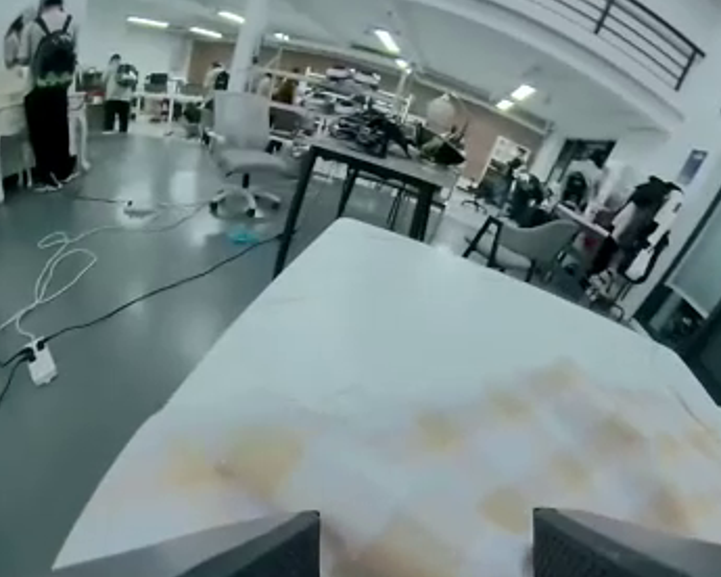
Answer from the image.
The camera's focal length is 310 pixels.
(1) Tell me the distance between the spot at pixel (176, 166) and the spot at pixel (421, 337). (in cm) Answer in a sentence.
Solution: The distance of the spot at pixel (176, 166) from the spot at pixel (421, 337) is about 391.6cm.
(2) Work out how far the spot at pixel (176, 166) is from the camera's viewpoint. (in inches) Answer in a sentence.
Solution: From where the picture was taken, the spot at pixel (176, 166) is about 130.4in away.
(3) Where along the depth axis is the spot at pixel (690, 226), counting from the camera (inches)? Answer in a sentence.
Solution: From where the picture was taken, the spot at pixel (690, 226) is about 88.1in away.
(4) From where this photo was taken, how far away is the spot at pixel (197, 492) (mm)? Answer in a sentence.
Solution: In camera coordinates, the spot at pixel (197, 492) has a depth of 125mm.
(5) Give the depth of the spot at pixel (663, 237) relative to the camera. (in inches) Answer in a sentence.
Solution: The distance from the camera to the spot at pixel (663, 237) is 87.8in.
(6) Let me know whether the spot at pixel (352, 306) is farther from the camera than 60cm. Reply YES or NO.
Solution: NO
